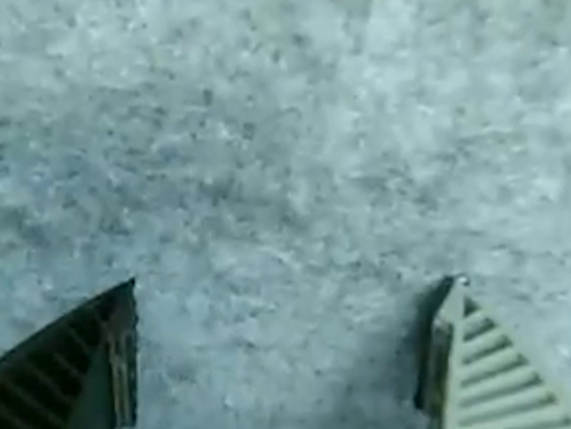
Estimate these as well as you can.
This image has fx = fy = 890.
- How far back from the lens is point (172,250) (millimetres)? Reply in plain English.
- Its depth is about 114mm.
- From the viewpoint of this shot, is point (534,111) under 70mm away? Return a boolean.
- False
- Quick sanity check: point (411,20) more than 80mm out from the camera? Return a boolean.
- True
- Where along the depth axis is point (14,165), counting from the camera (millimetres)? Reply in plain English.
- About 108mm from the camera.
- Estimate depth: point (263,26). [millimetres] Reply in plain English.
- Looks like 104mm.
